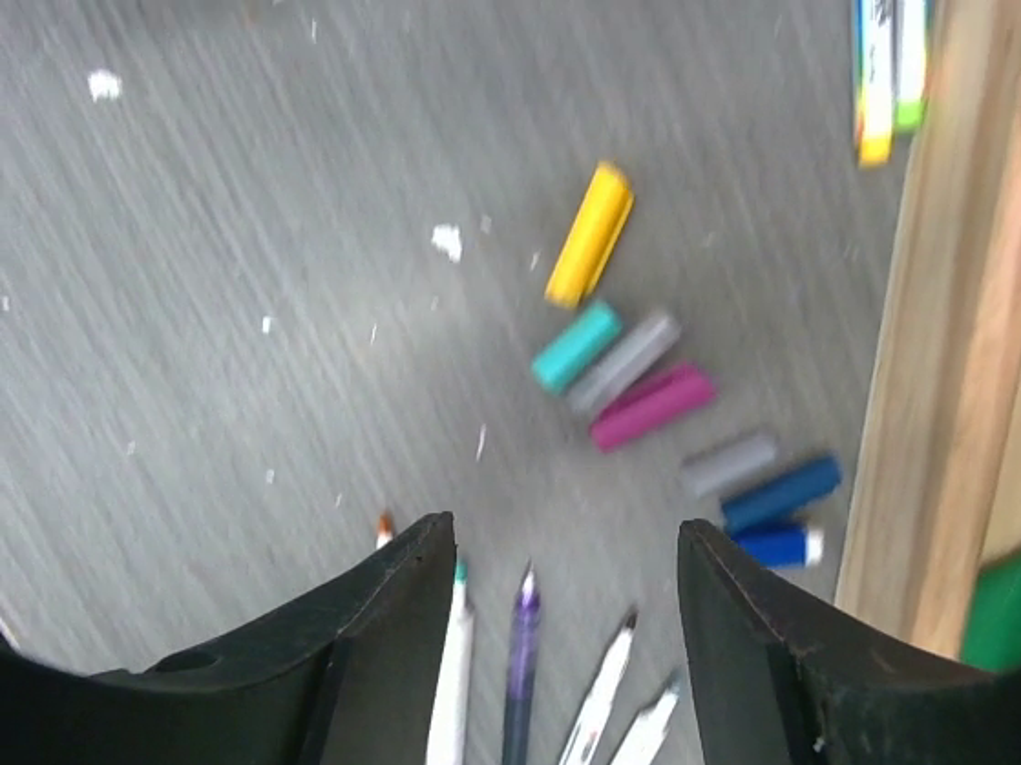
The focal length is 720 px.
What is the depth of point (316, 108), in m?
0.21
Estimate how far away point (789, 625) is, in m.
0.09
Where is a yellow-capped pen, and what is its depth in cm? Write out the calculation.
Location: (607, 205)
Edges: (563, 305), (620, 173)
Span in pixels = sqrt((620 - 563)^2 + (305 - 173)^2) = 144 px
Actual span: about 4.2 cm
Distance from the camera = focal length * actual span / span in pixels = 720 * 4.2 / 144 = 21.0 cm
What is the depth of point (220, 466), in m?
0.23
